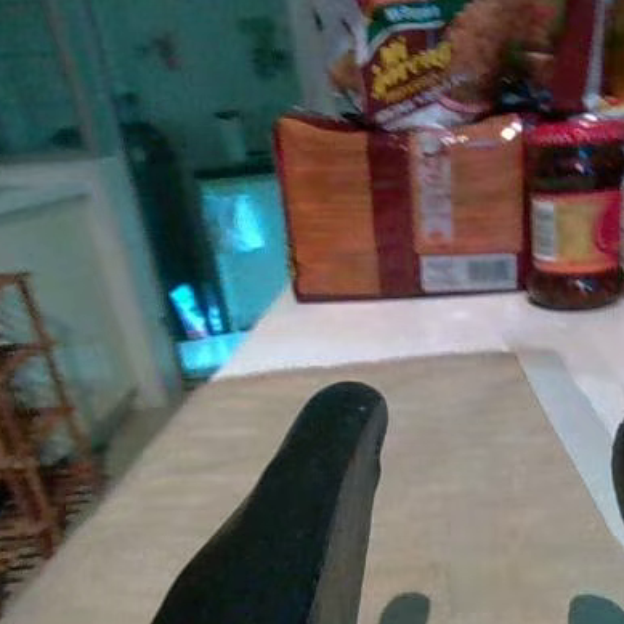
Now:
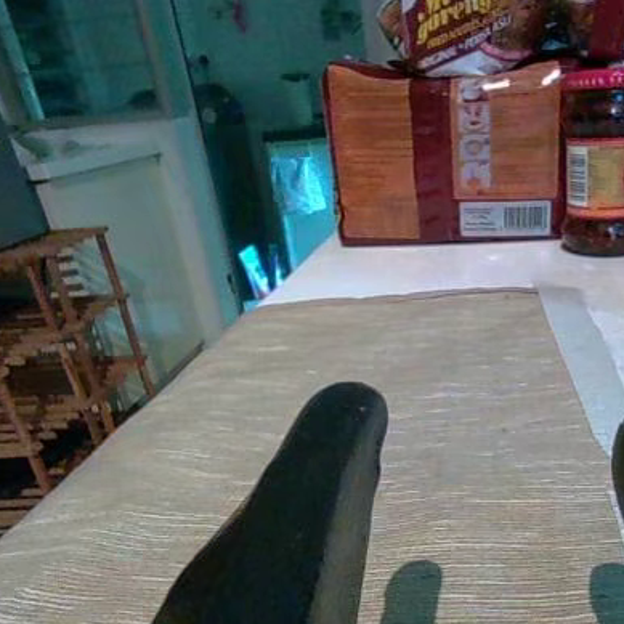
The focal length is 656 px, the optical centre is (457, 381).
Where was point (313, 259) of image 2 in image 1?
[268, 319]
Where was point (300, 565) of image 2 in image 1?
on the gripper
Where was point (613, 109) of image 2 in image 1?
[579, 165]
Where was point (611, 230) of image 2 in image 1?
[581, 284]
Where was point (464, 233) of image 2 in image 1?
[426, 287]
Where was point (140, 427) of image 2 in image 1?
[94, 540]
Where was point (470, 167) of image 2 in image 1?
[432, 221]
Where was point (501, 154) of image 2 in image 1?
[463, 208]
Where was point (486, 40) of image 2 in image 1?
[445, 94]
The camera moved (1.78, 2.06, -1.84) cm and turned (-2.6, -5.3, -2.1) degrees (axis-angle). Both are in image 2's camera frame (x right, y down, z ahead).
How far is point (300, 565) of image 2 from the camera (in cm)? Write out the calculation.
Same point in image 1: it moves with the camera, so can't triangulate
Depth: about 6.4 cm
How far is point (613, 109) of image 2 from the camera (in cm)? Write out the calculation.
Same point in image 1: (579, 165)
Lens distortion: small
With the camera's turn undone = (579, 165) rotated by (2.6, 5.3, 2.1) degrees = (654, 132)
Shift in x = 654 - 613 = 41 px
Pixels from centre = 654 - 457 = 197 px
Depth = (focal length * move right - pixels from centre * move ahead) / shift = (656 * 1.78 - 197 * (-1.84)) / 41 = (1167.68 - (-362.48)) / 41 = 1530.16 / 41 = 37.3 cm
